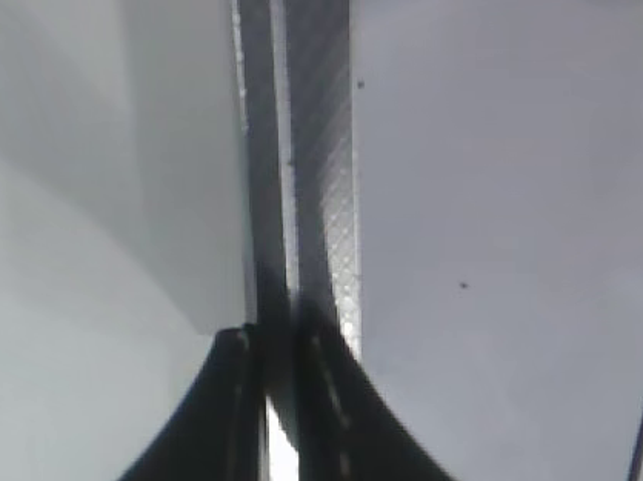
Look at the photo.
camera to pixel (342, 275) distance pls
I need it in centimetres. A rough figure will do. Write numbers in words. Twelve centimetres
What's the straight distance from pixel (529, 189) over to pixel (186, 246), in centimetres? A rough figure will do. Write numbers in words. Six centimetres
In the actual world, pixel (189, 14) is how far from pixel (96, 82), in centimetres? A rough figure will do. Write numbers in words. Two centimetres
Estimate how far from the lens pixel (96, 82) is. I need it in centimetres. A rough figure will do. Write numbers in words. Thirteen centimetres
